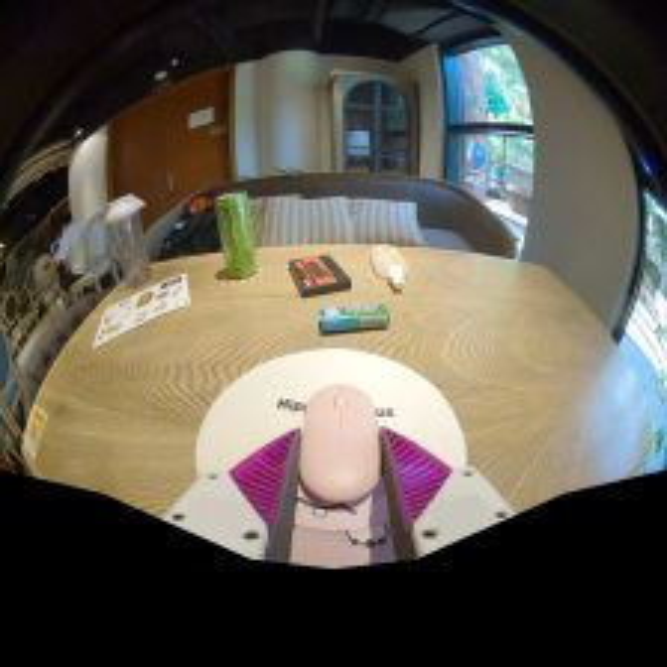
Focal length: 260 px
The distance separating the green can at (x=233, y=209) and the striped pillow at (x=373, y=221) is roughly 0.887 m.
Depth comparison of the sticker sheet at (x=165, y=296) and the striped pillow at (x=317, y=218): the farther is the striped pillow.
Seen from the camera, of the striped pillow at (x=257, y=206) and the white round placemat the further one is the striped pillow.
